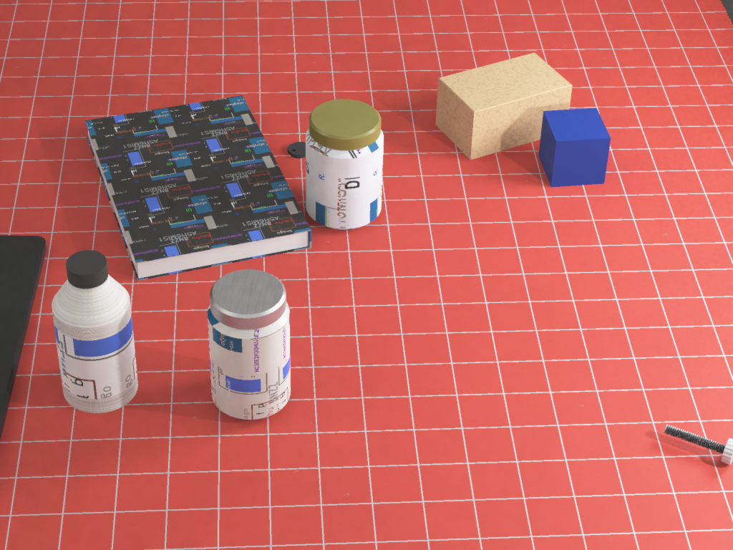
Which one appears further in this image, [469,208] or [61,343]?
[469,208]

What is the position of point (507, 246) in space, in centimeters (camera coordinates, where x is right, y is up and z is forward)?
(12.6, 2.5, 139.5)

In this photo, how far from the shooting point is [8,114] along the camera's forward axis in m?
1.542

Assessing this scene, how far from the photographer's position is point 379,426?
3.985ft

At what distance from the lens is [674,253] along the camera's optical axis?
1393 millimetres

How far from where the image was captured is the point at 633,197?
145.7cm

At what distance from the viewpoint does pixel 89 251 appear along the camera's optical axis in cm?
117.3

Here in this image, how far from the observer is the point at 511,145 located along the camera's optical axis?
151.3 centimetres

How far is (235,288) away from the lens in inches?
46.10

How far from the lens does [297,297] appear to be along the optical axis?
4.375 ft

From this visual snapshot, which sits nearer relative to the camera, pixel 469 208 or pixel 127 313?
pixel 127 313

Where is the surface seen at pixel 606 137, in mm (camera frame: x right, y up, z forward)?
(220, 126, 1441)

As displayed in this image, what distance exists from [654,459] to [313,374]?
0.276m

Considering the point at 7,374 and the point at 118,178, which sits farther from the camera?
the point at 118,178

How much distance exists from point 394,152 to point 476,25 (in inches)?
10.28

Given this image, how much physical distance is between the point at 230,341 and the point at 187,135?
37.6cm

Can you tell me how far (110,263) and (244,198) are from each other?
0.135 m

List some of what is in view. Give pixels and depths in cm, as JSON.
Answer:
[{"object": "cube", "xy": [574, 147], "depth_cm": 144.1}, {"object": "bottle", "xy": [94, 336], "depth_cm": 117.0}]
